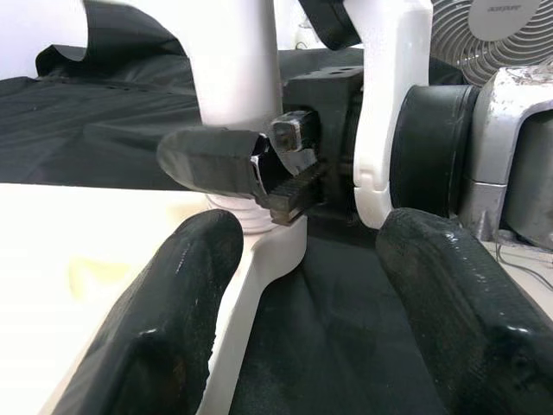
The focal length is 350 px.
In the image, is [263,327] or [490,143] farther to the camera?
[263,327]

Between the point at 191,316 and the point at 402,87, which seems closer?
the point at 191,316

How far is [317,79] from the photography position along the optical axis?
115mm

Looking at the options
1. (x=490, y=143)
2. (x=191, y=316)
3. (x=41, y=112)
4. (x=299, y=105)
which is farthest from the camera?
(x=41, y=112)

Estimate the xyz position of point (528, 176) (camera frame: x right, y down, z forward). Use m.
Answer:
(0.066, -0.009, 0.092)

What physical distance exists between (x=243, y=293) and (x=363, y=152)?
0.245ft

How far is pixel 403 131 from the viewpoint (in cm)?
10.6

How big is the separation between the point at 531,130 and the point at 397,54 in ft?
0.132

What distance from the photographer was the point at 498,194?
9.8 cm

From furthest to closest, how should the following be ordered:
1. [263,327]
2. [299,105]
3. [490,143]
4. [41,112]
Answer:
[41,112], [263,327], [299,105], [490,143]

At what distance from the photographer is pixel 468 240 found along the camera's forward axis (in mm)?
69

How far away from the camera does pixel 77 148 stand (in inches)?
11.75

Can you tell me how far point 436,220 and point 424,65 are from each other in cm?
6.5

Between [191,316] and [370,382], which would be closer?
[191,316]

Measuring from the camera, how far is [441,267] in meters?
0.067

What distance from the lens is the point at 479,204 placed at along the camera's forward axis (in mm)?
101

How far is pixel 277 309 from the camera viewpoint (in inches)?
6.41

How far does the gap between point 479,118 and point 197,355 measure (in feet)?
0.307

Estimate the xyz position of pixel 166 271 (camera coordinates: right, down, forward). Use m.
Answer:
(-0.021, 0.011, 0.065)

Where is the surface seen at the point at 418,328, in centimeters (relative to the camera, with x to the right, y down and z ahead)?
(3.1, 2.7, 7.8)

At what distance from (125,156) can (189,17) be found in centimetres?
17.2

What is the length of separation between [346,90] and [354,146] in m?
0.018

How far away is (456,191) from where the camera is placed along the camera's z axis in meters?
0.105
